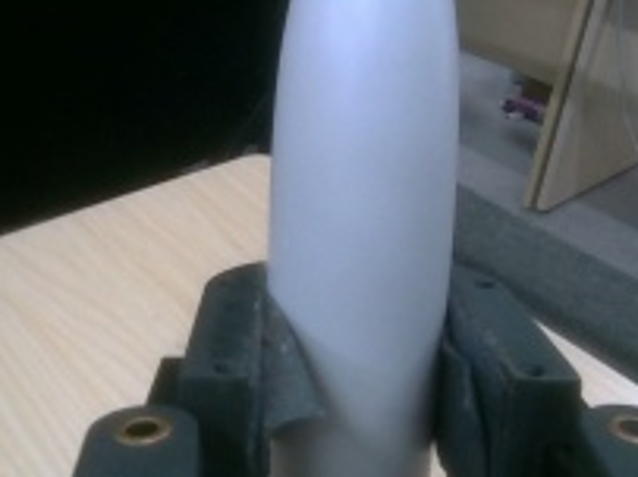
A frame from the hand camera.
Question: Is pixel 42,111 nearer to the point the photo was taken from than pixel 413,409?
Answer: No

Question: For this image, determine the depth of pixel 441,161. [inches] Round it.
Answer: 3 inches

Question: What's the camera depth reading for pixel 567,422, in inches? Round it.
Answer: 3 inches

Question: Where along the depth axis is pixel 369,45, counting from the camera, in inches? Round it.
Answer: 3 inches

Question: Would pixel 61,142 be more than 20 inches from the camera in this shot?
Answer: Yes

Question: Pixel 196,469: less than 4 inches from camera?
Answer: Yes

